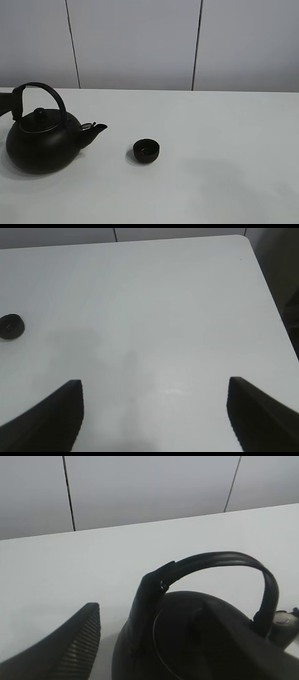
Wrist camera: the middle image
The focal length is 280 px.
The straight-line distance between the gripper tips and the teacup located at 10,327 is 39.6 centimeters.
